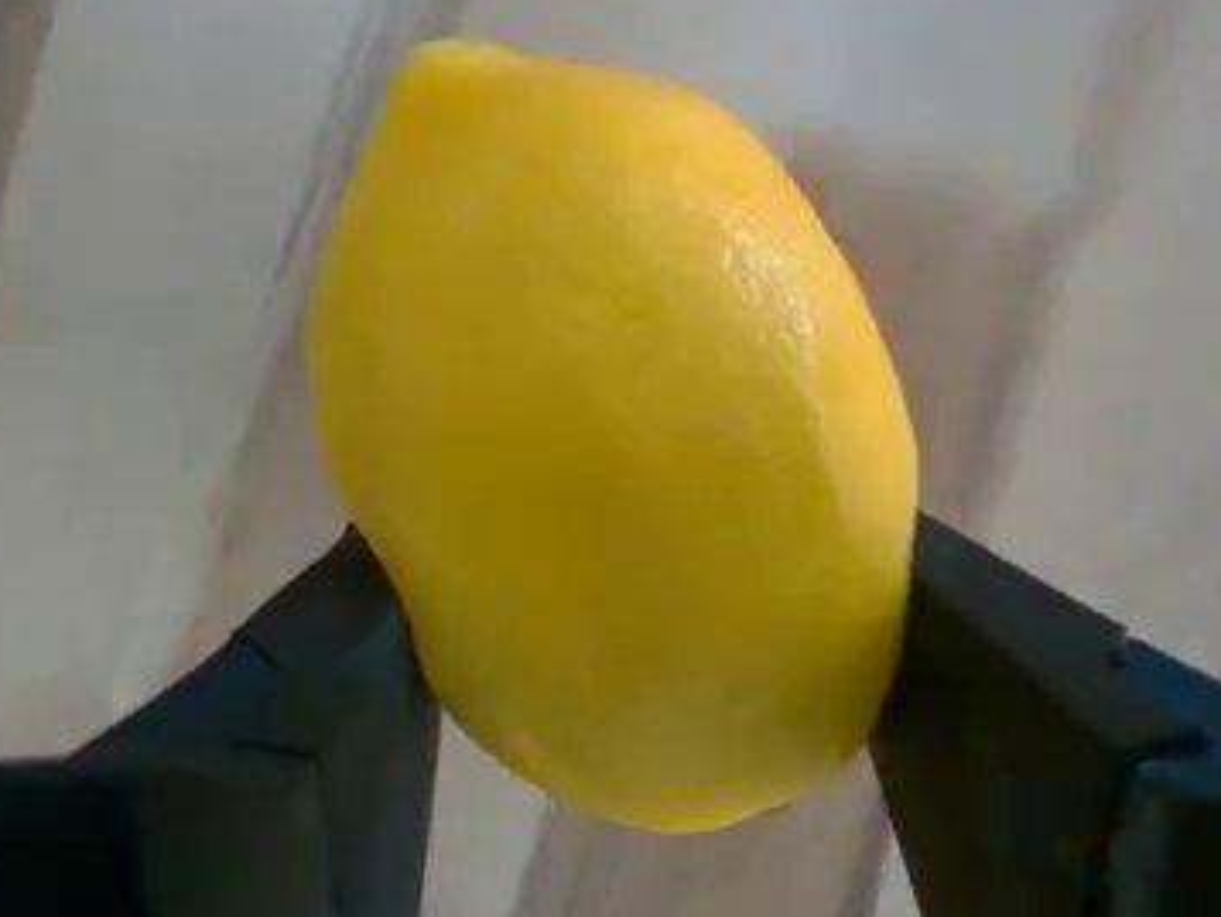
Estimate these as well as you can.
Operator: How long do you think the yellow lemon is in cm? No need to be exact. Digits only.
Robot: 7
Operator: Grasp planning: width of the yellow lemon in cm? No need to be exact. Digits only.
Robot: 4
